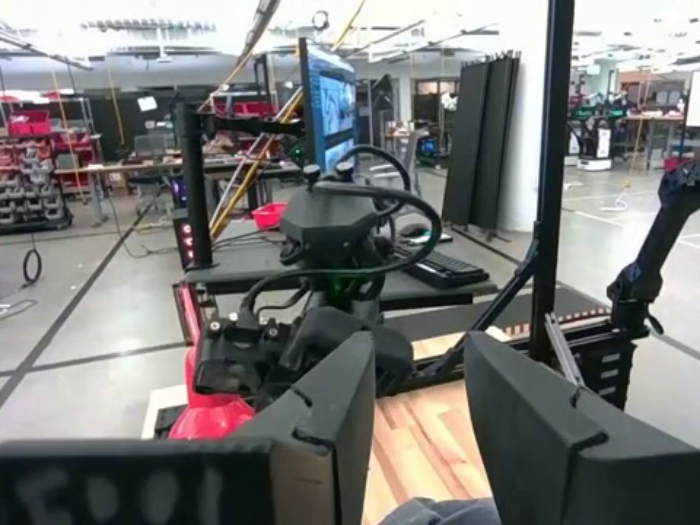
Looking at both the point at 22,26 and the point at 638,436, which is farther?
the point at 22,26

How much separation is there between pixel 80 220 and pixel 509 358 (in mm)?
6035

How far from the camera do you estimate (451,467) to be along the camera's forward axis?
68.6 centimetres

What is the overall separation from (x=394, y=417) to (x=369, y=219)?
571 mm

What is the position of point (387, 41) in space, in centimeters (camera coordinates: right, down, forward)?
(37.2, -218.1, 464.5)

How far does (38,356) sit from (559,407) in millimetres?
3271

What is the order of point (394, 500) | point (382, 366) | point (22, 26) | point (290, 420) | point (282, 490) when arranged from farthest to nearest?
1. point (22, 26)
2. point (394, 500)
3. point (382, 366)
4. point (290, 420)
5. point (282, 490)

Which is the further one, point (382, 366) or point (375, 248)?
point (375, 248)

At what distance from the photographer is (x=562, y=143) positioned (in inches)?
30.57

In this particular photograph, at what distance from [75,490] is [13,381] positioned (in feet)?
10.23

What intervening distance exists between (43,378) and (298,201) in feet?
9.12

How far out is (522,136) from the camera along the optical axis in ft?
12.18

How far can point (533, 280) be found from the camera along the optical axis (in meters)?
0.91

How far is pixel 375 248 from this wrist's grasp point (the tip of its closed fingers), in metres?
0.23

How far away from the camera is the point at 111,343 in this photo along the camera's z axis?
280.1 centimetres

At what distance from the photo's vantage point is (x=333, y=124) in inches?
47.76

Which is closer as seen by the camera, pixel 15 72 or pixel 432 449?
pixel 432 449

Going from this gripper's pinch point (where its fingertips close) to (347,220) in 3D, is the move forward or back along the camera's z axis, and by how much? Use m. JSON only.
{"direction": "forward", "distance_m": 0.205}

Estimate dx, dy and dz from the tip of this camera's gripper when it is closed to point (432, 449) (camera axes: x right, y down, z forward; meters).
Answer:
(0.112, 0.272, 0.617)

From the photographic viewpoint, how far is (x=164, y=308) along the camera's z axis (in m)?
3.19

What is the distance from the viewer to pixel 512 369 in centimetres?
8.1

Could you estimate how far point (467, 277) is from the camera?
4.046 ft

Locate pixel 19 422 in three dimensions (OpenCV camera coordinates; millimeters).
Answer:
(-1496, 726, 2209)

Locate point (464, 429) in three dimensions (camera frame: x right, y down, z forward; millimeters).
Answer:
(187, 272, 757)

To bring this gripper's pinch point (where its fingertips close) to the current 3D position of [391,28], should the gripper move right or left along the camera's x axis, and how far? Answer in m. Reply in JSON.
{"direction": "right", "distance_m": 0.394}

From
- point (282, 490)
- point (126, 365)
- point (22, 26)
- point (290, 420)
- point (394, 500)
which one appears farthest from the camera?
point (22, 26)

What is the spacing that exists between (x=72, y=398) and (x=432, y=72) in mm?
4164
